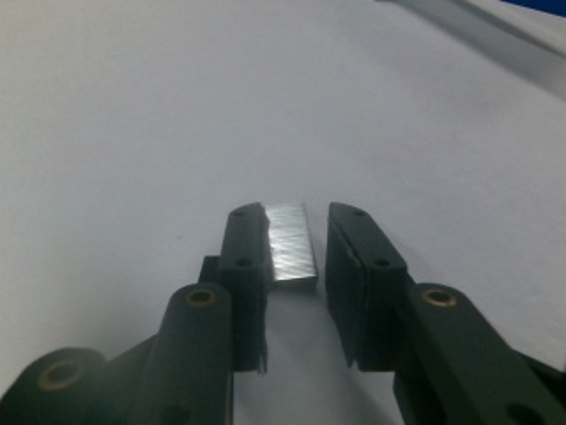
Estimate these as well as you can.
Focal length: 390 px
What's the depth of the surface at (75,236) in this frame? 11.7 centimetres
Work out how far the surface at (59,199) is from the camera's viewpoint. 12.4 centimetres
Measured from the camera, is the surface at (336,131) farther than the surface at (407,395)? yes
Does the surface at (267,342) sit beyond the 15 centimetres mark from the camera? no
